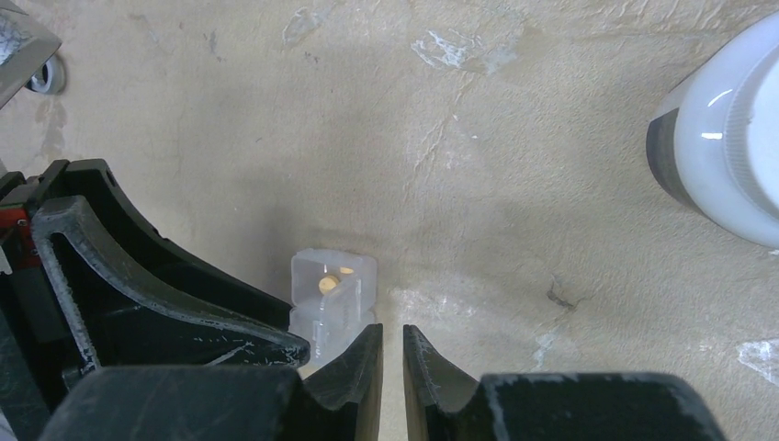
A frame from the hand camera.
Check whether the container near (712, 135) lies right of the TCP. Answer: Yes.
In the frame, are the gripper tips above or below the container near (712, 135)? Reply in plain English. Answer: The gripper tips appear below the container near (712, 135) in the frame.
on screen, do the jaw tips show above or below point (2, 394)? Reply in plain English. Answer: The jaw tips appear above point (2, 394) in the picture.
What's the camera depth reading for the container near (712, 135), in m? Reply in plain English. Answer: Looking through the camera, the container near (712, 135) is about 0.079 m away.
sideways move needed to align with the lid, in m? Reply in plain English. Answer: Lining my fingers up with the lid takes a sideways move of 0.060 m right.
